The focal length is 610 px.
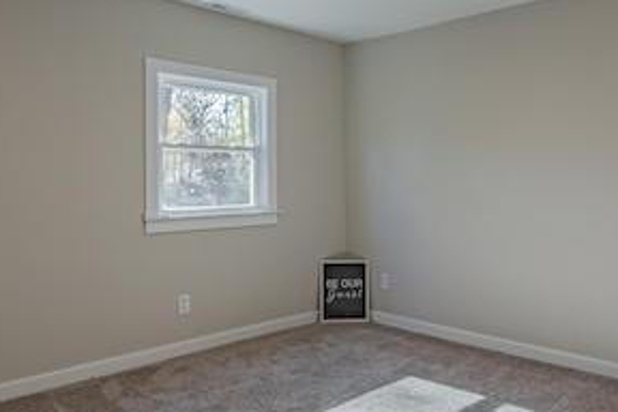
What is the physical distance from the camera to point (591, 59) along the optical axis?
3636 mm

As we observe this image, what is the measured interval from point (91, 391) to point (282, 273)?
173 cm

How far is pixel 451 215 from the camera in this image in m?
4.52

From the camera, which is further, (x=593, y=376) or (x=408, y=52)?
(x=408, y=52)

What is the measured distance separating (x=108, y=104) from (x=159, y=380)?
5.72 feet

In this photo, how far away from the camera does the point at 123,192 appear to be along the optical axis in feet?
13.3

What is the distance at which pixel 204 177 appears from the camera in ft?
15.0

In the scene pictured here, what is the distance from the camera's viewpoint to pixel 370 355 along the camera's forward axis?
4.22m

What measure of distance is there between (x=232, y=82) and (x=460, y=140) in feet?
5.74

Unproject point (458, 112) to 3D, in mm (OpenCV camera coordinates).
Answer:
(1125, -700, 4420)

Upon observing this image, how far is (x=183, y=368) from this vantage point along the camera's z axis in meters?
4.05

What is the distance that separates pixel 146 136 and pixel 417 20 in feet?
6.96

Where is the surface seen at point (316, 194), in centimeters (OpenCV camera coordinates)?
(9, -11, 515)

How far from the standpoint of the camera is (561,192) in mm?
3847

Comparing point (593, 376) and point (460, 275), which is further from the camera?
point (460, 275)

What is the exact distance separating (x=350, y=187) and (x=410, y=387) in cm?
216

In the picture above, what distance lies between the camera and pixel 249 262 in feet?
15.5

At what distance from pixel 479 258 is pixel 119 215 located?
98.2 inches

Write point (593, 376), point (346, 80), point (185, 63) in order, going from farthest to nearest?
point (346, 80) > point (185, 63) > point (593, 376)

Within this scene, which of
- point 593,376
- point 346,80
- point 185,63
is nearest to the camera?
point 593,376

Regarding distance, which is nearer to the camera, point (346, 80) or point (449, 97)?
point (449, 97)

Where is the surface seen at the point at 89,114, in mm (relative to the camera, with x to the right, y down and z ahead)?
(-1334, -572, 3877)

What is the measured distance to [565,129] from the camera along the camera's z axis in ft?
12.5
